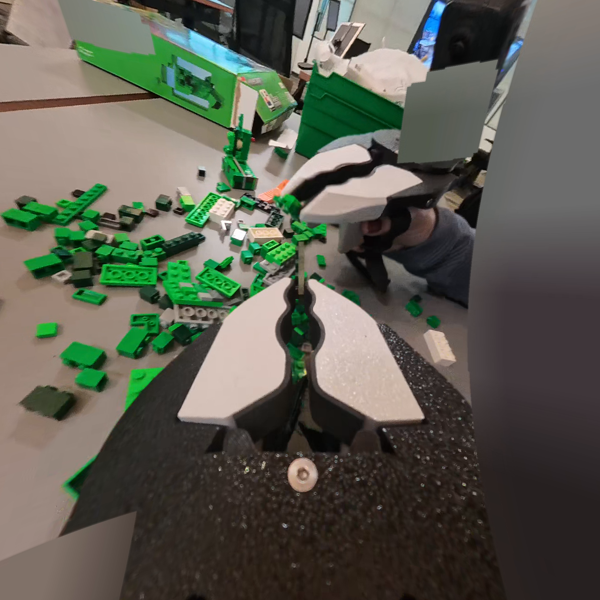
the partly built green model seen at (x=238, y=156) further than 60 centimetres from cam no
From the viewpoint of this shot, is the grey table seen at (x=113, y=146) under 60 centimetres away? yes
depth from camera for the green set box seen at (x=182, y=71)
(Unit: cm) Estimated at 39.3 centimetres.
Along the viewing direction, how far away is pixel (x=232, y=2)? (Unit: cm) About 344.1 centimetres.
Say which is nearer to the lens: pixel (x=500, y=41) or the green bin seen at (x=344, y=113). Pixel (x=500, y=41) is nearer.
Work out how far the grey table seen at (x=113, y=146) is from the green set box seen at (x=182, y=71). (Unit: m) ~0.213 metres
